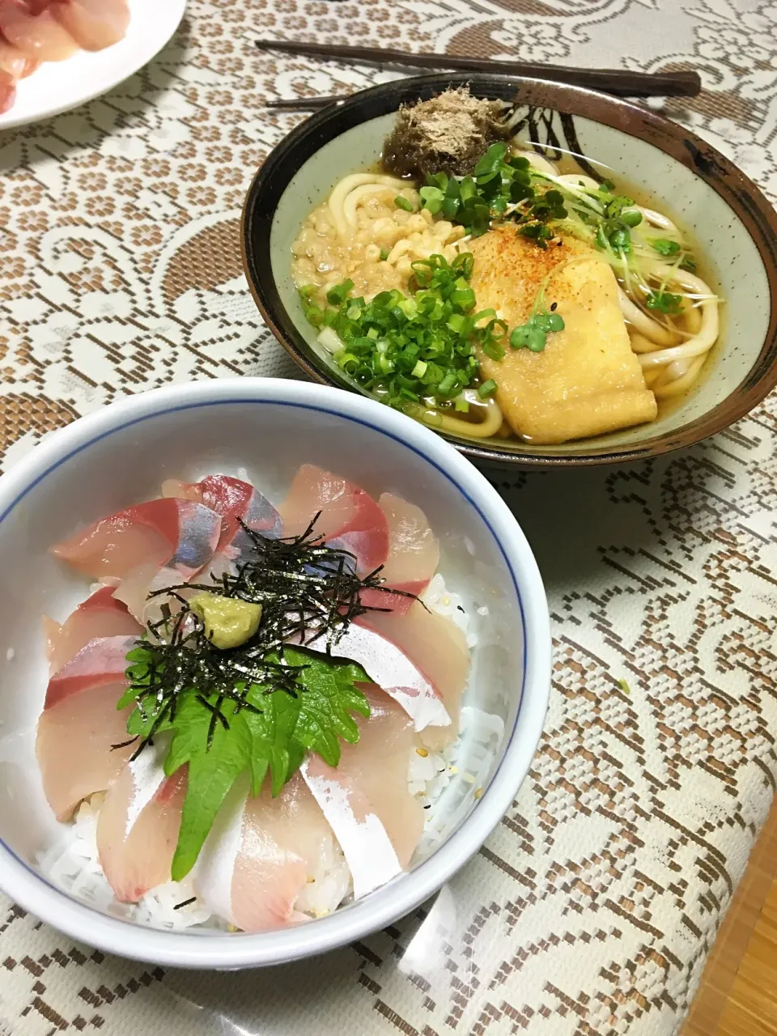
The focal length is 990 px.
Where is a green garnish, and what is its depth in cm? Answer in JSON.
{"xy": [252, 677], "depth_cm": 24.7}
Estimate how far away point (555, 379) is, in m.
0.334
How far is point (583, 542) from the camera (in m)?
0.326
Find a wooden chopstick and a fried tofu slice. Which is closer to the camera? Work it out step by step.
Wooden chopstick: at (507, 67), depth ~ 44.0 cm
Fried tofu slice: at (570, 355), depth ~ 33.7 cm
Compare the depths: 33.7 < 44.0
Closer: fried tofu slice
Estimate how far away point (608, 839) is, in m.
0.281
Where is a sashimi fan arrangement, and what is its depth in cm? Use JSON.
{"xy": [252, 700], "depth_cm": 24.2}
